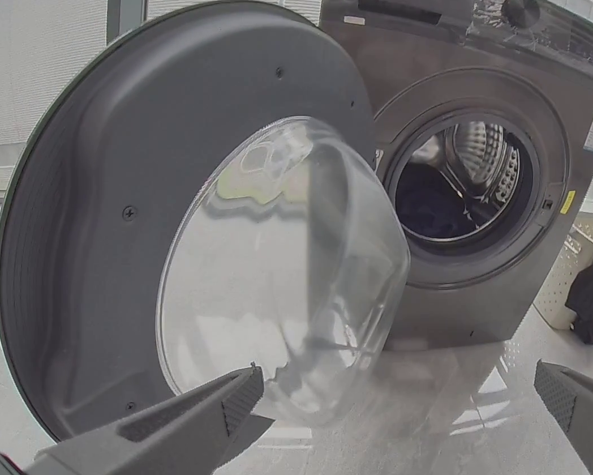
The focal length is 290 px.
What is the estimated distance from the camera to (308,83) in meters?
0.218

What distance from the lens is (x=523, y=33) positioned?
11.35 inches

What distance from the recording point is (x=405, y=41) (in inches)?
13.56

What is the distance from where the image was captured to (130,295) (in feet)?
0.499

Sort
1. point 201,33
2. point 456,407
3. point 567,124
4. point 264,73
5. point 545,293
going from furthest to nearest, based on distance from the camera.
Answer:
point 545,293
point 456,407
point 567,124
point 264,73
point 201,33

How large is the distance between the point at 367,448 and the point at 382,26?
761 mm

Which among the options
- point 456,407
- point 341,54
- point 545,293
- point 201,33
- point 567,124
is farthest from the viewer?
point 545,293

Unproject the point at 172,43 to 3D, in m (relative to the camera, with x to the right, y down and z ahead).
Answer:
(-0.065, -0.090, 0.127)

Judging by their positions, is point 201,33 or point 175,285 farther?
point 175,285

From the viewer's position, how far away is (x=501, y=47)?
0.313 m

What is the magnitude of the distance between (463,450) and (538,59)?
0.781 m

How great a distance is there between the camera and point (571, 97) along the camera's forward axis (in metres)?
0.323

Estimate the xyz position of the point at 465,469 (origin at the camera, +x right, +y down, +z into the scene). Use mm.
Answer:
(306, 496, 446)

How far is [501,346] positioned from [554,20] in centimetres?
83.1

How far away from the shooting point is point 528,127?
37.9cm

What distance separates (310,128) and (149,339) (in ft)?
0.632

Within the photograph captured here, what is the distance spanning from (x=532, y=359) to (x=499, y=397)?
18.9cm

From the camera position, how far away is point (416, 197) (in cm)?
69.3

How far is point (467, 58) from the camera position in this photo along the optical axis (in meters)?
0.338

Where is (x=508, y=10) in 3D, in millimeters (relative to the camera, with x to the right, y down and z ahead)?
(282, -341, 279)

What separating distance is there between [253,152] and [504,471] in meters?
0.742

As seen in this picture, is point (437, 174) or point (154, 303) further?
point (437, 174)

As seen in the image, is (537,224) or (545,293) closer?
(537,224)
